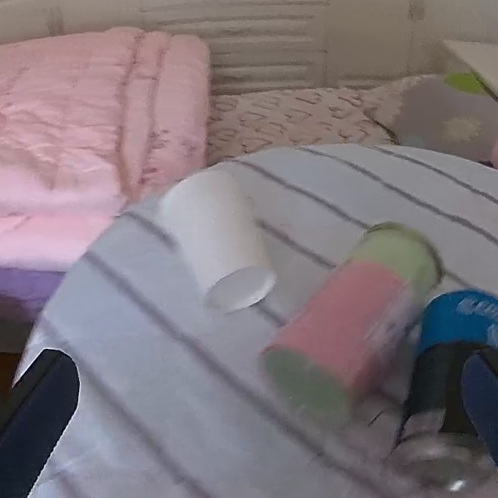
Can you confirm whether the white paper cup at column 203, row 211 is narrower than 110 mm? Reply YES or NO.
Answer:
YES
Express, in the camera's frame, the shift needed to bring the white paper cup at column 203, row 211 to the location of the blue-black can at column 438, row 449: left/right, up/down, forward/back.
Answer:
Right by 130 mm, down by 120 mm and back by 129 mm
